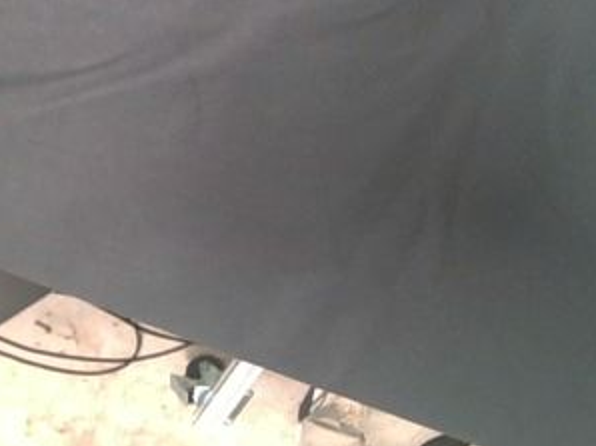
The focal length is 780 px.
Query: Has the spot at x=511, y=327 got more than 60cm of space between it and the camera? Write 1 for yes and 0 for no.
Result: 0
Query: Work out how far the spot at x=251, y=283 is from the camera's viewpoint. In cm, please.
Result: 26.6
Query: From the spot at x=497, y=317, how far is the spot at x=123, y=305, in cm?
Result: 12.8
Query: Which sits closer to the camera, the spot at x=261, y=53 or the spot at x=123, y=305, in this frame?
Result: spot at x=261, y=53
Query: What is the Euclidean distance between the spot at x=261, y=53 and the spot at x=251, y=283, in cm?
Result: 8.2
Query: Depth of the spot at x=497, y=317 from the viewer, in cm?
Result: 27.8
